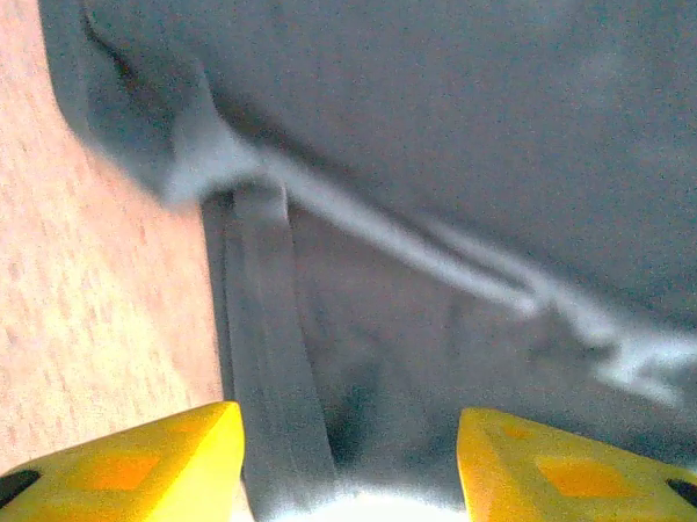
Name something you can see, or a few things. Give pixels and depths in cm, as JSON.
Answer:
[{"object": "hem", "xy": [256, 335], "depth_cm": 20.2}]

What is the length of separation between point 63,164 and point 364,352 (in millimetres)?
157

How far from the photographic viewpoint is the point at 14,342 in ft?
0.607

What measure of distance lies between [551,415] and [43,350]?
23.4cm

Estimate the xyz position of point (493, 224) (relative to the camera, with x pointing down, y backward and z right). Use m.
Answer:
(-0.018, -0.225, 0.072)

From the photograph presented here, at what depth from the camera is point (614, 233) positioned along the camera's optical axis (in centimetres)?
23.6

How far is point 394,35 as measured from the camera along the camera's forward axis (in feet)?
0.729

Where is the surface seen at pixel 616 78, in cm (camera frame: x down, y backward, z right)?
(-9.8, -24.2, 14.4)

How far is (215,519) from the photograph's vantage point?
0.257 feet

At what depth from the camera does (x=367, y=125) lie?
0.712 ft

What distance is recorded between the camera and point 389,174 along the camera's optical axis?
21.7 cm

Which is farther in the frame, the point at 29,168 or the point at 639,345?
the point at 639,345

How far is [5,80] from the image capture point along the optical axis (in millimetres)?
191

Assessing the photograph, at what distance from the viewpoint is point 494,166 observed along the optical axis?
0.227 metres

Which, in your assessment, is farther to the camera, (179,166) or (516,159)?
(516,159)

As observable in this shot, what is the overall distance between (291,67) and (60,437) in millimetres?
192

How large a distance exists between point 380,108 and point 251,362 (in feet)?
0.440

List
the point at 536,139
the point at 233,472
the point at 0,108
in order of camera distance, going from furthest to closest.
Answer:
the point at 536,139 → the point at 0,108 → the point at 233,472
